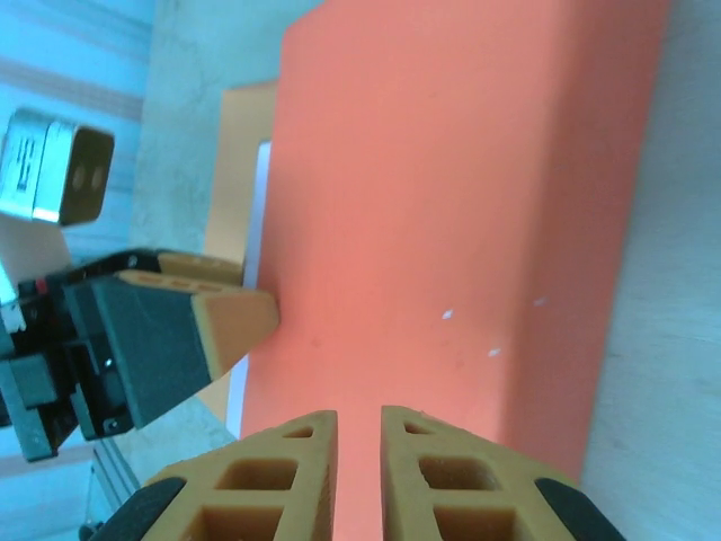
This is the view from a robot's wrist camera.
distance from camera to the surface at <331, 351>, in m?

Around 0.168 m

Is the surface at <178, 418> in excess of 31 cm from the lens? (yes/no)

Yes

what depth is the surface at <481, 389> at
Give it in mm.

Around 119 mm

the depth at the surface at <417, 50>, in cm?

Around 14.2 cm

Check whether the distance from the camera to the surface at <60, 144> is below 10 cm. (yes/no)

No

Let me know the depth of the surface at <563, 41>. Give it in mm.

Around 109 mm

